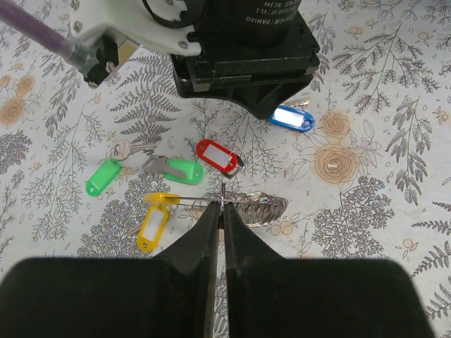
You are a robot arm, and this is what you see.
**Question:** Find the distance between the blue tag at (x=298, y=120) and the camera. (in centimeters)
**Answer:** 27.7

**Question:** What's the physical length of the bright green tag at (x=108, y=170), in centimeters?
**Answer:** 4.8

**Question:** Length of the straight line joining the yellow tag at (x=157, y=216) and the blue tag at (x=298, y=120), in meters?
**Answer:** 0.171

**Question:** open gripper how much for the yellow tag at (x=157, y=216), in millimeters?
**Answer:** 21

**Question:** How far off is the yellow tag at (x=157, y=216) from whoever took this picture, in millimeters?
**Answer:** 271

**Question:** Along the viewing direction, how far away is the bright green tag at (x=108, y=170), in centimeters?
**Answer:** 29.9

